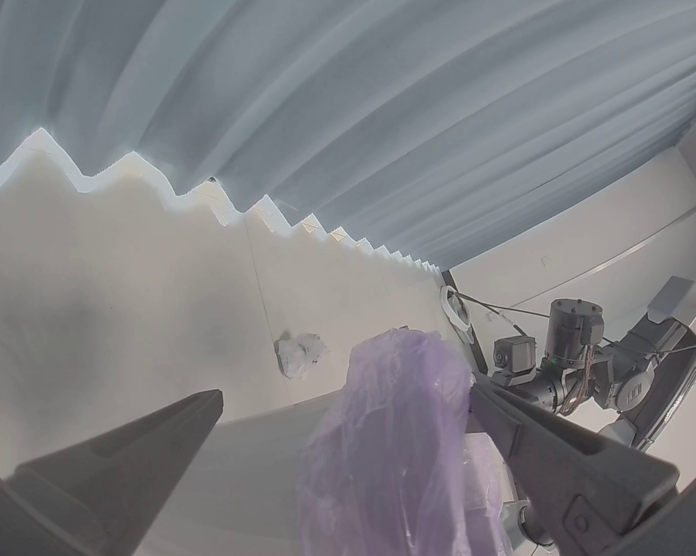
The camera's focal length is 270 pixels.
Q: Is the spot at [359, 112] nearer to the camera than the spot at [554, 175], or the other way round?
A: spot at [359, 112]
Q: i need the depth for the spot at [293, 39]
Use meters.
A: 0.305
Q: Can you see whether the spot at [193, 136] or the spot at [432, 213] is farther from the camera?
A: spot at [432, 213]
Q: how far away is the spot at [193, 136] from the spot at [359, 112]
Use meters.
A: 0.324
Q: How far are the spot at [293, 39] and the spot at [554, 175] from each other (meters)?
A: 1.449
